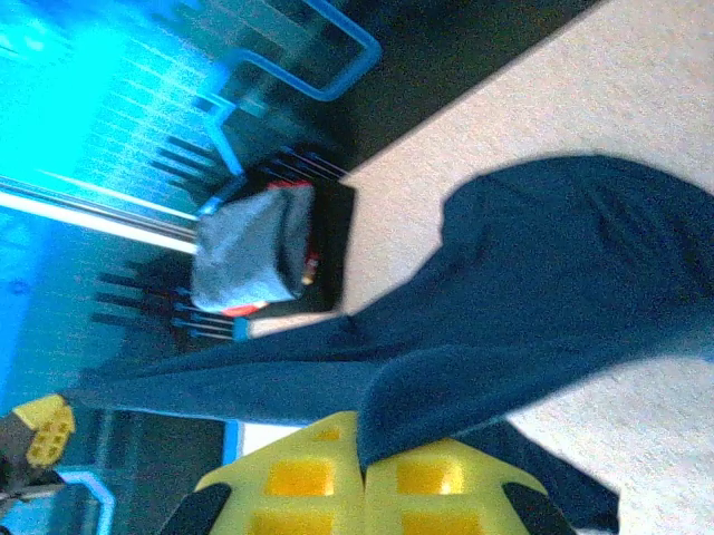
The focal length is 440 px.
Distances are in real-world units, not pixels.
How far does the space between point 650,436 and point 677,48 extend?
36.5 centimetres

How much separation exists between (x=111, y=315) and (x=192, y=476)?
0.372m

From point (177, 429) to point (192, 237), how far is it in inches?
16.62

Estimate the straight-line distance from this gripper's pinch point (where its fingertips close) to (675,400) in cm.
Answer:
37.8

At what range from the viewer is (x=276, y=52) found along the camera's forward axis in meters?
0.560

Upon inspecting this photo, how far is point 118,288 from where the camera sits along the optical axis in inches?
35.88

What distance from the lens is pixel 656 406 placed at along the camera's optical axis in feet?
1.201

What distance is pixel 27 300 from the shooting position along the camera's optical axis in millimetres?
801

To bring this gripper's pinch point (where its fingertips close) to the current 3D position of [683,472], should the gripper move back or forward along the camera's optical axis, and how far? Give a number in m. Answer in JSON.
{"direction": "forward", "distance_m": 0.250}

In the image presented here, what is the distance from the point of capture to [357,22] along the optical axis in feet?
1.703

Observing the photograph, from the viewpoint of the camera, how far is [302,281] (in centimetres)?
69.4

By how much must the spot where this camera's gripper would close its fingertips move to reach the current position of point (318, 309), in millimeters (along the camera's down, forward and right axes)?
(27, 628, -68)

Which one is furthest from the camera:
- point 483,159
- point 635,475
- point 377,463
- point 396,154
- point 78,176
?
point 78,176

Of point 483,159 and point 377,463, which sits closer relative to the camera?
point 377,463

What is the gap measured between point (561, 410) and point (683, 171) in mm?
249

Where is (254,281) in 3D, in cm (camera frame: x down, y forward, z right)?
(1.5, 70.6, -16.7)

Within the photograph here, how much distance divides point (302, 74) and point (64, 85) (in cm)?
33.8

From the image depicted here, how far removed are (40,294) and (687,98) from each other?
1.020 m

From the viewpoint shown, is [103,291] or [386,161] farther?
[103,291]

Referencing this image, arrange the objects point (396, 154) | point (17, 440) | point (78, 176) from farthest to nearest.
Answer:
1. point (78, 176)
2. point (396, 154)
3. point (17, 440)

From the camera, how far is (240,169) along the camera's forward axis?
0.793 metres

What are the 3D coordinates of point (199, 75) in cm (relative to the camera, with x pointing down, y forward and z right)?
(-26.9, 59.3, -21.8)

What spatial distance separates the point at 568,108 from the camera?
49.5 cm

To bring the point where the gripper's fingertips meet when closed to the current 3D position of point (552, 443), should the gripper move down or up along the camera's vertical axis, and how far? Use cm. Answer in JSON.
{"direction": "down", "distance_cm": 13.3}

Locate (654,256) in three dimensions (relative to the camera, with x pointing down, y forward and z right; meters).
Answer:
(-0.013, 0.366, 0.250)

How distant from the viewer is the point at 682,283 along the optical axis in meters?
0.343
